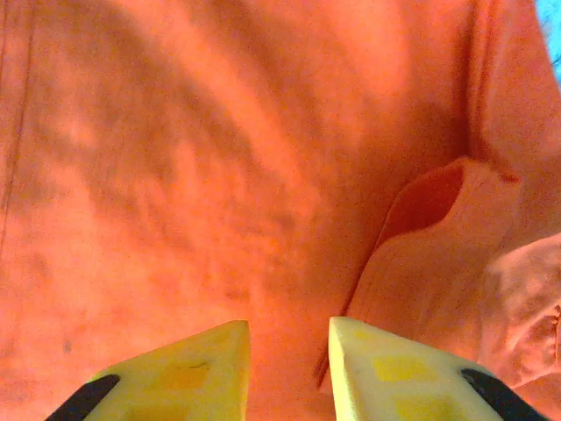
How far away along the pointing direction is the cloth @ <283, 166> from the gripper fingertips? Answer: Roughly 8.0 centimetres ahead of the tips.
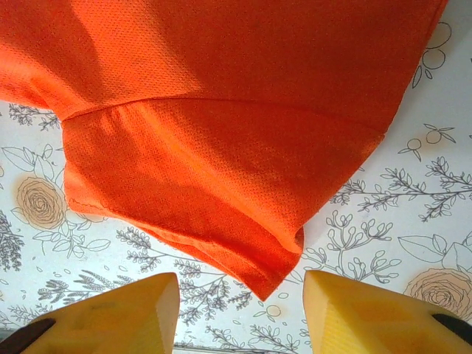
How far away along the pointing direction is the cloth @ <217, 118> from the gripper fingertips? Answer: Roughly 7.1 centimetres ahead of the tips.
